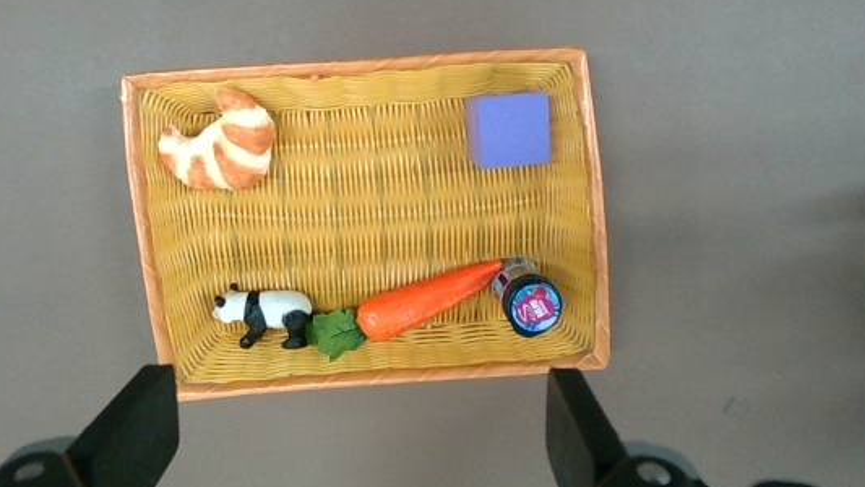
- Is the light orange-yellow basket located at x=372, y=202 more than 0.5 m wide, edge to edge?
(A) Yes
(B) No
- B
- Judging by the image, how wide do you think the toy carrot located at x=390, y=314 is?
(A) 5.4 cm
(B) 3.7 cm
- B
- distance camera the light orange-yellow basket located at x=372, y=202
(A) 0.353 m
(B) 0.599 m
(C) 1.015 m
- B
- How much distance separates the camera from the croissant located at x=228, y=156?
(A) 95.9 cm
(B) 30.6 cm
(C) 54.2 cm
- C
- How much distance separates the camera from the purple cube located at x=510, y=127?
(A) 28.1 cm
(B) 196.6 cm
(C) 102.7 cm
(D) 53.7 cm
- D
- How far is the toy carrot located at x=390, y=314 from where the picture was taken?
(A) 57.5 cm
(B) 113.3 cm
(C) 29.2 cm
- A
